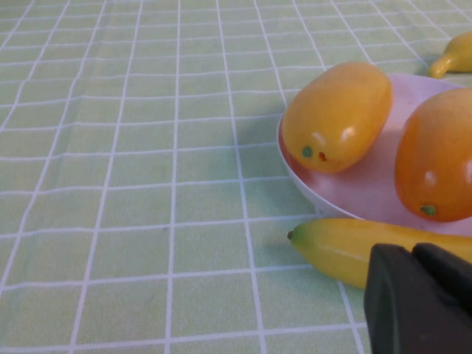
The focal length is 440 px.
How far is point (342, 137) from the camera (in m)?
0.27
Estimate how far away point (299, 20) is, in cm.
52.3
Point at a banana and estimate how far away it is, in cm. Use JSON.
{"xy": [335, 245], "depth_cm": 23.3}
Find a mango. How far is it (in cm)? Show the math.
Pixel: (335, 118)
Edges: (302, 88), (373, 142)
Span in the image = √((373 - 302)² + (142 - 88)²) = 89 px
Physical span ≈ 5.7 cm
Distance from the camera = focal length × physical span / span in the image = 440 × 5.7 / 89 = 28.2 cm
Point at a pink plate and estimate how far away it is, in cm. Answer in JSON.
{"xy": [361, 192], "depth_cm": 29.9}
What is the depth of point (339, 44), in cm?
47.5
